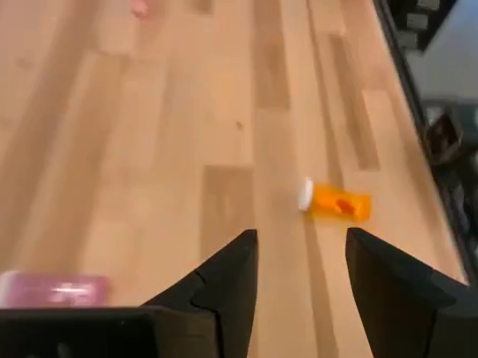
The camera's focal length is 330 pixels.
1. To get the small bottle seen at (323, 198) over to the pink bottle seen at (20, 290), would it have to go right or left in the image?
left
2. Answer up or down. In the frame, which way is the small bottle seen at (323, 198) from the pink bottle seen at (20, 290)?
up
